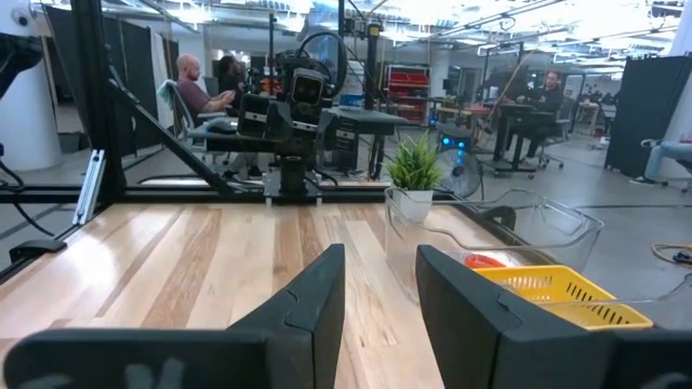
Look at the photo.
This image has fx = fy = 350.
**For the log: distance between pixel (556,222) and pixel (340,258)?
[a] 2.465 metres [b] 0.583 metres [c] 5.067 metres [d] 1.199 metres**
b

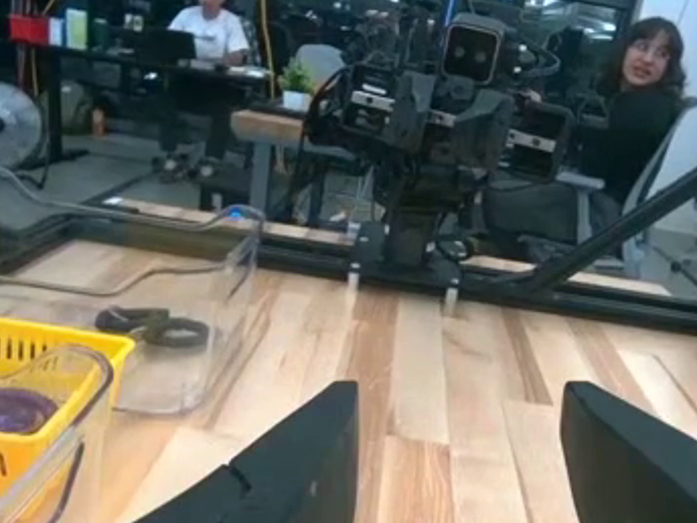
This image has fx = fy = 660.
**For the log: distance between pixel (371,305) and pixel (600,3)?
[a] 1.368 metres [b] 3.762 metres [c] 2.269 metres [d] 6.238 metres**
b

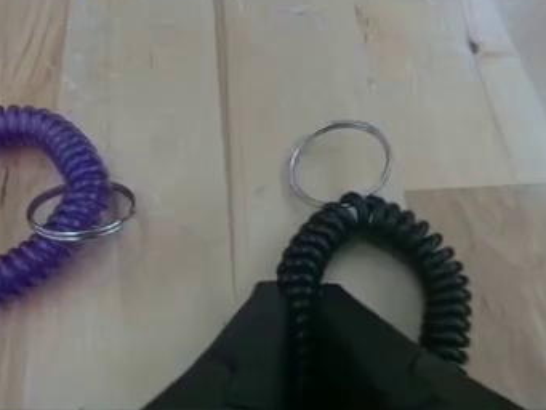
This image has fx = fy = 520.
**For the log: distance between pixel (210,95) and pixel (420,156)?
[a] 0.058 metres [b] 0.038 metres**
a

